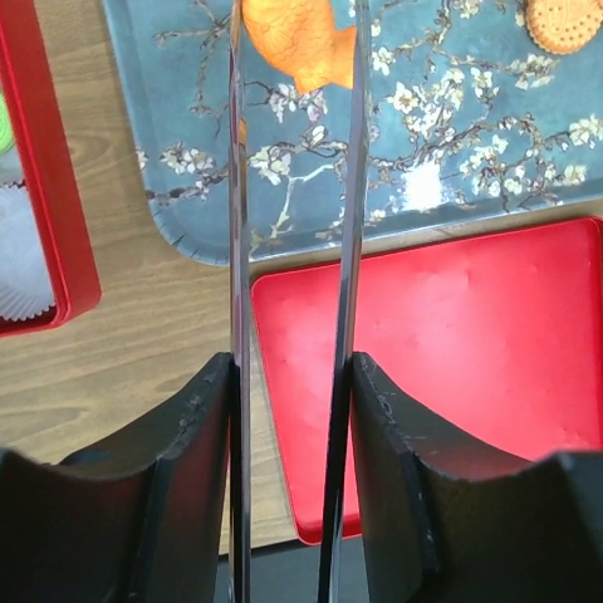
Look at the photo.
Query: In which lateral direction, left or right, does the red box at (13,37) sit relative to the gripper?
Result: left
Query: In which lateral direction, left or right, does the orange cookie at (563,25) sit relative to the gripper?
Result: right
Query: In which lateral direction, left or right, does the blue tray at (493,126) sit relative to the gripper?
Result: right
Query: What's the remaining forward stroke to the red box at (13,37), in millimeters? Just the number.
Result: 188
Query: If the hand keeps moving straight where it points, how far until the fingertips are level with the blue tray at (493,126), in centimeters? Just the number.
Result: 21.0
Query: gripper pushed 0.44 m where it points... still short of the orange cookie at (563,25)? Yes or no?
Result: No
